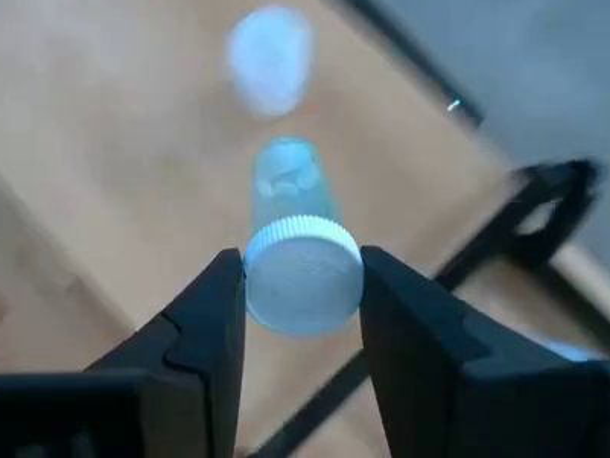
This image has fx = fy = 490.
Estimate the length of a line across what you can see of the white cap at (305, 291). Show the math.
Actual span: about 2.5 cm
Edge pixels: (300, 217), (308, 333)
Apparent span = sqrt((308 - 300)^2 + (333 - 217)^2) = 116 px
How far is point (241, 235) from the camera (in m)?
0.260
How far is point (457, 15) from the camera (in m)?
1.270
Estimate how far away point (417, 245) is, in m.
0.253
